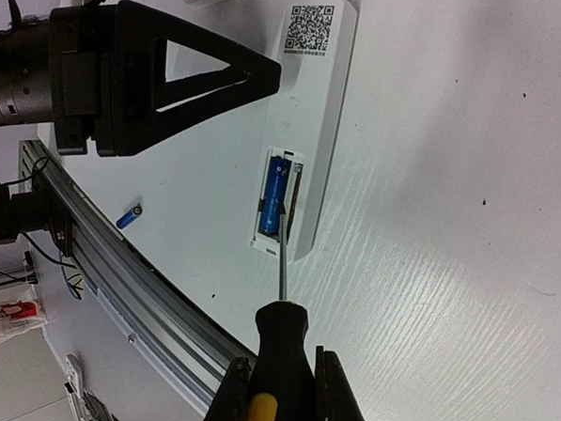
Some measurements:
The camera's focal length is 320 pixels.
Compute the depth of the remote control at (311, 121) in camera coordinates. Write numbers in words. Sixteen centimetres
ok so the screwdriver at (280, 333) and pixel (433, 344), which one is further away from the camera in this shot Pixel (433, 344)
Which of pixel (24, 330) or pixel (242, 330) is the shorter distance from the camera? Pixel (242, 330)
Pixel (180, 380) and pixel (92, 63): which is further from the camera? Pixel (180, 380)
